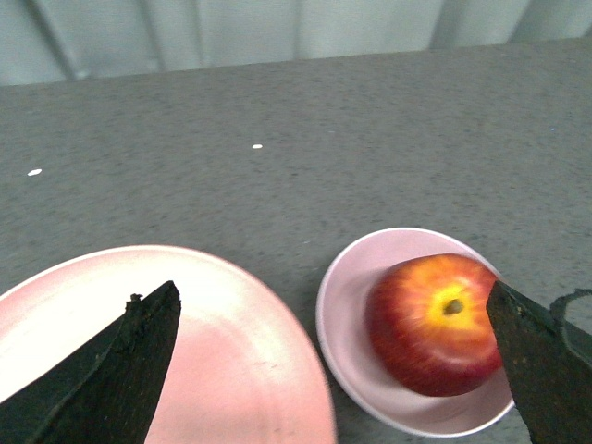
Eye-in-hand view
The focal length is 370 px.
range to the point at (x=178, y=44) - 14.8 inches
real distance the point at (x=414, y=426) to the point at (x=178, y=44) - 15.3 inches
measured depth of the point at (x=414, y=426) - 7.1 inches
the point at (x=316, y=263) camera range - 10.7 inches
